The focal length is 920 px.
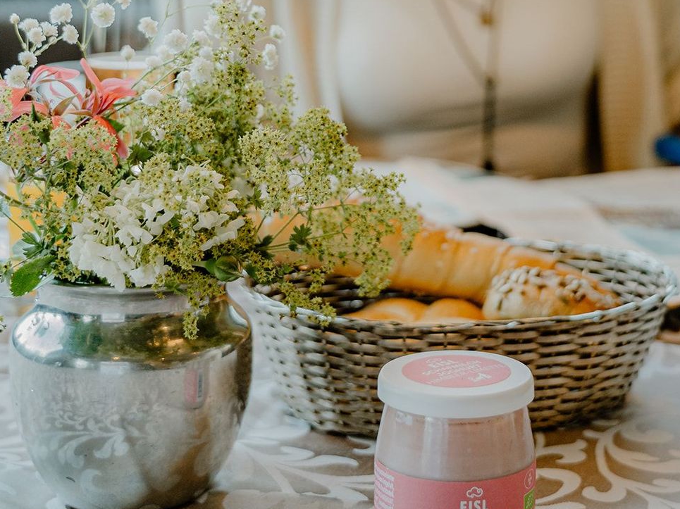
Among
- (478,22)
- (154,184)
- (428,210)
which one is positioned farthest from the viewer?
(478,22)

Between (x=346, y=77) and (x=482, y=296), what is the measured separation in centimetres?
85

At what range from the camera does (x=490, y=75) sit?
55.8 inches

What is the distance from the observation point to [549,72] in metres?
1.41

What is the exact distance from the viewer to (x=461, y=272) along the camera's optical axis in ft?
2.13

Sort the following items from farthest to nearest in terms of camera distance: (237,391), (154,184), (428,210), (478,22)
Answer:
(478,22)
(428,210)
(237,391)
(154,184)

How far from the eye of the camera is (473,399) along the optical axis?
398 millimetres

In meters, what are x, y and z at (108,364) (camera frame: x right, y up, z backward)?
(-0.11, -0.05, -0.45)

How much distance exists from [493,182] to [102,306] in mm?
734

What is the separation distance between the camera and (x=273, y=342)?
0.59 meters

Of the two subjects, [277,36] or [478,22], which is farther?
[478,22]

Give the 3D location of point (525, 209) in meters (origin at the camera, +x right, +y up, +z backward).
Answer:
(0.20, 0.05, -0.99)

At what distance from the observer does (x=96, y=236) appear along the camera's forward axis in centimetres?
42

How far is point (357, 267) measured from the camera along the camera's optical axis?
677 millimetres

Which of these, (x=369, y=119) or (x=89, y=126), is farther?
(x=369, y=119)

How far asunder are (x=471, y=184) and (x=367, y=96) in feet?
1.27

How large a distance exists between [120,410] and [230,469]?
11 centimetres

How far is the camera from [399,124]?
4.76ft

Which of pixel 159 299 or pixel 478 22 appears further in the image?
pixel 478 22

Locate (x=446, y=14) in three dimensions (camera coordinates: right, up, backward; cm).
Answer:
(16, 37, -141)

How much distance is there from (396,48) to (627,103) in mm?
403

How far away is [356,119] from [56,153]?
3.57ft

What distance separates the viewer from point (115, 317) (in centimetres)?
46
